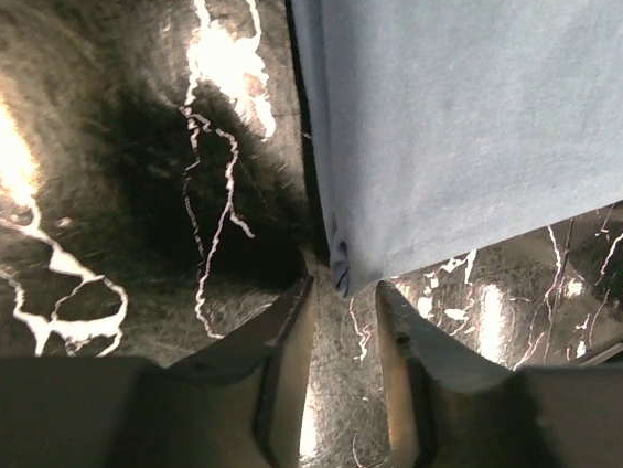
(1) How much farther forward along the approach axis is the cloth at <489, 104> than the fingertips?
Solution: 1.6 inches
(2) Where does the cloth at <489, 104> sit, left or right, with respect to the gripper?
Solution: Right
